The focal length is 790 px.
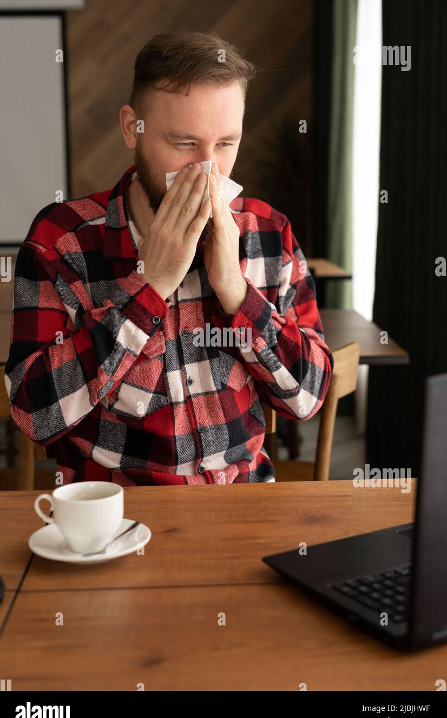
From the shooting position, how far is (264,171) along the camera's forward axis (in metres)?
5.38

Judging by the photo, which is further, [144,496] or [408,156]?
[408,156]

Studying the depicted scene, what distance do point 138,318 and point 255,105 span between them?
14.2 feet

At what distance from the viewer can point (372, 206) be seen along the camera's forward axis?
3.78m

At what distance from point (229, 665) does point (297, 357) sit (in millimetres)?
773

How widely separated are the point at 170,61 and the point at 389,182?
6.39 ft

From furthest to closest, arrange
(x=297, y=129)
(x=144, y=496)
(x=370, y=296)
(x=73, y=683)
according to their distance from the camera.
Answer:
(x=297, y=129), (x=370, y=296), (x=144, y=496), (x=73, y=683)

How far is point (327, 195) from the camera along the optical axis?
466 cm

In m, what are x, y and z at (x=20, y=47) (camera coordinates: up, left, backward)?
(2.10, 1.37, -5.33)

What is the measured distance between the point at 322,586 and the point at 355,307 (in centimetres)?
353

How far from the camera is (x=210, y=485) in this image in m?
1.20

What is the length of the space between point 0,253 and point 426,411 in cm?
522

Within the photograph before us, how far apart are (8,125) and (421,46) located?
342 cm

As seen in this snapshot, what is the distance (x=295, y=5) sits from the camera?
17.1ft

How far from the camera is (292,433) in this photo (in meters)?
2.79

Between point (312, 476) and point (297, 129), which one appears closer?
point (312, 476)

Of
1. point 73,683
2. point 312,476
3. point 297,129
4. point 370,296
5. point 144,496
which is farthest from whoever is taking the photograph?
point 297,129

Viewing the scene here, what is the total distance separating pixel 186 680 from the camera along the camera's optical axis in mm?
708

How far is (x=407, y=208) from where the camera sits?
3.01 meters

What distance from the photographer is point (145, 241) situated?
1.35 meters

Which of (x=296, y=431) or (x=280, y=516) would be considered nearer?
(x=280, y=516)

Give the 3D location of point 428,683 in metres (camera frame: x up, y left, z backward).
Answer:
(-0.29, -0.18, -0.71)

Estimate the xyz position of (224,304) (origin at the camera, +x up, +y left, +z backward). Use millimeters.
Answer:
(96, -2, -1377)
